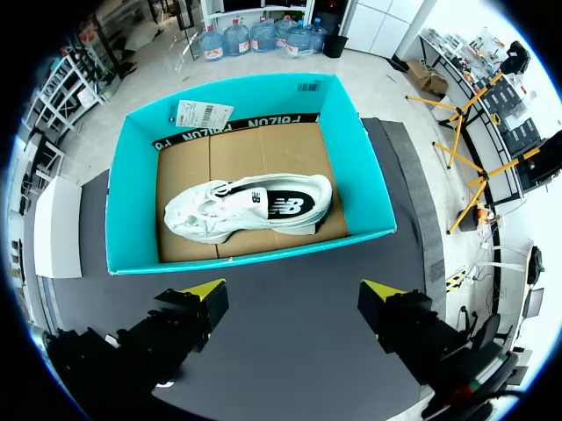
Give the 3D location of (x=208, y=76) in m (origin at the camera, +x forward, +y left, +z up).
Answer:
(1.325, 0.870, 1.415)

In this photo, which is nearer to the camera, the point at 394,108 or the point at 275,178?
the point at 275,178

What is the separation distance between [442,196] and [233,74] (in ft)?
7.64

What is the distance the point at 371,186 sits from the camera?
240mm

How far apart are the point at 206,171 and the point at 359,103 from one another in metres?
1.63

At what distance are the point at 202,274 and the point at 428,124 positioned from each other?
238.1 centimetres

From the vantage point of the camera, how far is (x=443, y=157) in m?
1.42

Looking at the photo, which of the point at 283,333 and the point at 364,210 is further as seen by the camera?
the point at 283,333

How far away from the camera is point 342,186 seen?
1.116ft

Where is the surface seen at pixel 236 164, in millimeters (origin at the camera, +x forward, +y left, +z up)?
(356, 118, 106)

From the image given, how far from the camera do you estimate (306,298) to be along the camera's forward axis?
324mm

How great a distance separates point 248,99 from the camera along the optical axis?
28.3 cm

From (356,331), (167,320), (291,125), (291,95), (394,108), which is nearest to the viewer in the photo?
(167,320)

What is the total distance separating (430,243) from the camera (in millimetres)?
376

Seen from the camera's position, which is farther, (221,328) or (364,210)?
(221,328)

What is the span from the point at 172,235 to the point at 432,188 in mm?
1817

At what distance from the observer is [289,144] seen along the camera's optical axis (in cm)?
37.5

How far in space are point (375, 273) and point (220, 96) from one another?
45.4cm

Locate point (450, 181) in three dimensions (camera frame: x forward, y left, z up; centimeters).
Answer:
(136.5, -159.4, 35.6)

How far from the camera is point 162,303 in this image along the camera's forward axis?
5.8cm

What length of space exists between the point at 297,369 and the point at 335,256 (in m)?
0.26

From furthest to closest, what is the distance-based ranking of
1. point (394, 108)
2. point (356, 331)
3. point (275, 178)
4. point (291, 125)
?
point (394, 108)
point (291, 125)
point (356, 331)
point (275, 178)

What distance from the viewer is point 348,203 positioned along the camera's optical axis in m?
0.33
